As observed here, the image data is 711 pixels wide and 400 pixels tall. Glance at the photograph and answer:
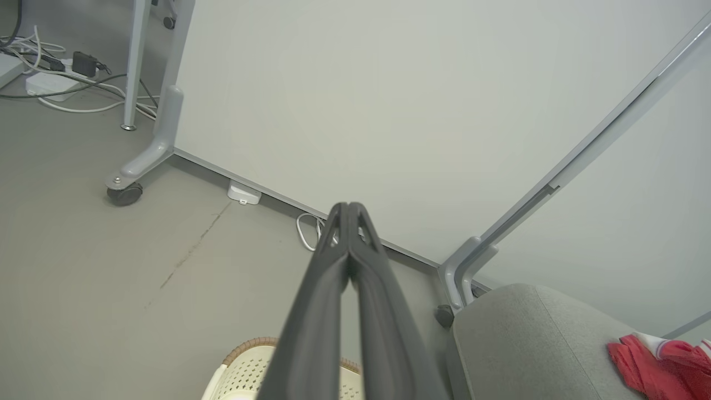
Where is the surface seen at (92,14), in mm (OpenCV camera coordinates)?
(-1362, -920, 1303)

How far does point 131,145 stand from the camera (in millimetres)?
762

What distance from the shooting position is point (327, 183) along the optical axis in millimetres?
782

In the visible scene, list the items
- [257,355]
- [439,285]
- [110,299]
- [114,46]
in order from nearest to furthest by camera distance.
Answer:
[257,355] < [110,299] < [439,285] < [114,46]

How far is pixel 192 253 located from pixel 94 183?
11.61 inches

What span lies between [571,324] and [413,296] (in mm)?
447

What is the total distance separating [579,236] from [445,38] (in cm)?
77.1

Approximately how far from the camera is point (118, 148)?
729 mm

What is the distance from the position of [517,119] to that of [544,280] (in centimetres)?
65.7

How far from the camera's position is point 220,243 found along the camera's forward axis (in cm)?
67.1

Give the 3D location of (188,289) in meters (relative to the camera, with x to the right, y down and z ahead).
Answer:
(-0.345, 0.200, 0.548)

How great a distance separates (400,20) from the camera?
56.8 centimetres

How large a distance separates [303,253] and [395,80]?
52.4 cm

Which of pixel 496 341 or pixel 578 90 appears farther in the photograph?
pixel 578 90

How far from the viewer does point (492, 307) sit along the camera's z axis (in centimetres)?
61.7

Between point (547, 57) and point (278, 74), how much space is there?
2.020 feet

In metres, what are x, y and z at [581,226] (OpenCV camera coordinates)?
(0.719, 0.110, 0.843)

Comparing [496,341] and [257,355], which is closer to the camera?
[257,355]

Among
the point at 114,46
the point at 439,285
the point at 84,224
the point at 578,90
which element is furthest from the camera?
the point at 114,46

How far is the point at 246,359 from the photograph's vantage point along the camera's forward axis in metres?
0.40

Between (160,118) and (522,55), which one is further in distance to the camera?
(160,118)

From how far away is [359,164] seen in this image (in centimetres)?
74.7

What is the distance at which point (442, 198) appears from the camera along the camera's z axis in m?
0.80
